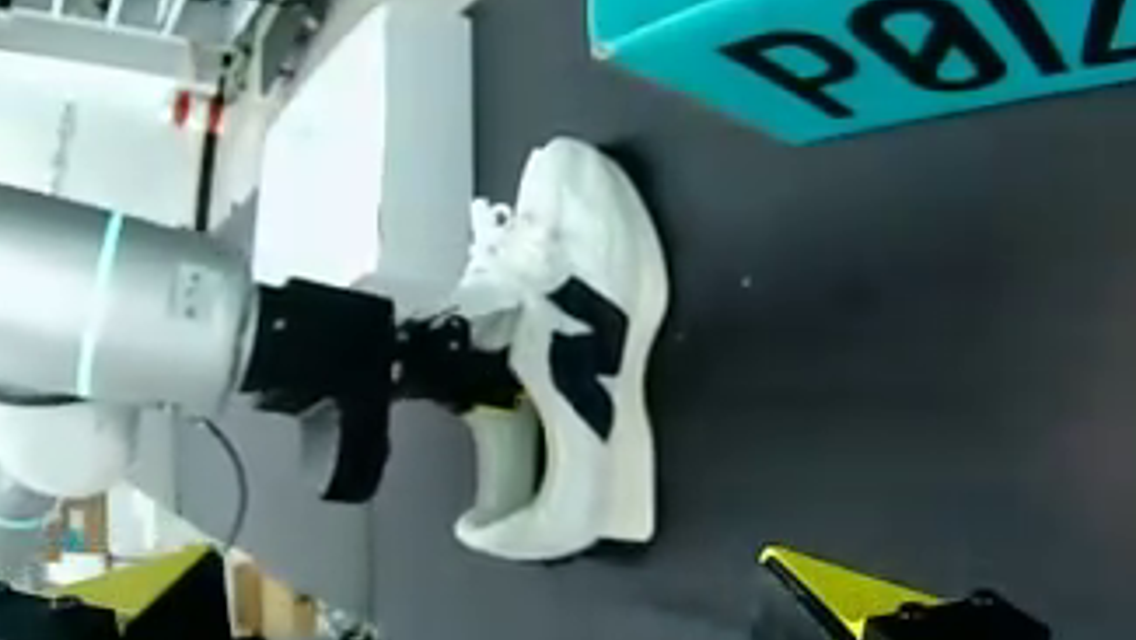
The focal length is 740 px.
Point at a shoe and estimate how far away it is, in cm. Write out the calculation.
Pixel: (564, 281)
Edge pixels: (561, 141), (561, 557)
Span in the image = 557 − 141 = 416 px
Real span ≈ 27.8 cm
Depth = focal length × real span / span in the image = 740 × 27.8 / 416 = 49.5 cm
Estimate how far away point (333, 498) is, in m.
0.385
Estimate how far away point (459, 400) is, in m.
0.452
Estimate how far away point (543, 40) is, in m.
0.626
